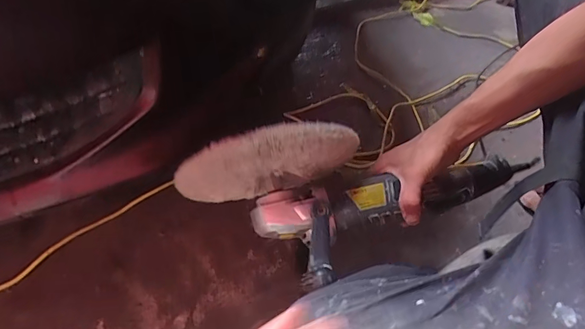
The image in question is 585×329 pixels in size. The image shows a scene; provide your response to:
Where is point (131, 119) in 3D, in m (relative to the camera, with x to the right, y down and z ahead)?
(-0.222, -0.062, 0.556)

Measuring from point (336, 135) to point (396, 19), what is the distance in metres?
0.958

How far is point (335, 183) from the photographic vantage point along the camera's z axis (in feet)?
2.773

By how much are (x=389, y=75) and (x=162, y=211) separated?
0.731 meters

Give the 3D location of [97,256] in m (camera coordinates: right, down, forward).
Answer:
(-0.356, 0.167, 0.732)

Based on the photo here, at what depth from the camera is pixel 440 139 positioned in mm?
522

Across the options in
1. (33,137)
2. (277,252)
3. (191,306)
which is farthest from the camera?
(277,252)

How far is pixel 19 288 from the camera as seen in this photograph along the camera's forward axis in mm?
699

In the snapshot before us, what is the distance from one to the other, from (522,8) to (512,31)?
0.775 m

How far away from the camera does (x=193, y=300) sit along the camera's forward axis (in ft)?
2.245

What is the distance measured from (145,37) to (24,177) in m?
0.314

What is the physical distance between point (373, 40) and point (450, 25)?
270mm

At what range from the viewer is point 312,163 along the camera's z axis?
51.9 cm

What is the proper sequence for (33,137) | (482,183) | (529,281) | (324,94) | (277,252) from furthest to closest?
(324,94), (277,252), (482,183), (33,137), (529,281)

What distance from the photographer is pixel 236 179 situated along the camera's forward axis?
0.508 m

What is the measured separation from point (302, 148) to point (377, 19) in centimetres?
97.2

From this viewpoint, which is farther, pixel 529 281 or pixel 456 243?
pixel 456 243

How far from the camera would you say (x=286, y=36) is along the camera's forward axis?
0.723m

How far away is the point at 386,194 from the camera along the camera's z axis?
53.4 cm

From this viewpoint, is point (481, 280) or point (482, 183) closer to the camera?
point (481, 280)

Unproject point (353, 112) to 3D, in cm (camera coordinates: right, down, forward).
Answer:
(14.9, -12.7, 97.6)

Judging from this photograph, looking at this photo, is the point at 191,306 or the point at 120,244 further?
the point at 120,244

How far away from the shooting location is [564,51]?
18.17 inches
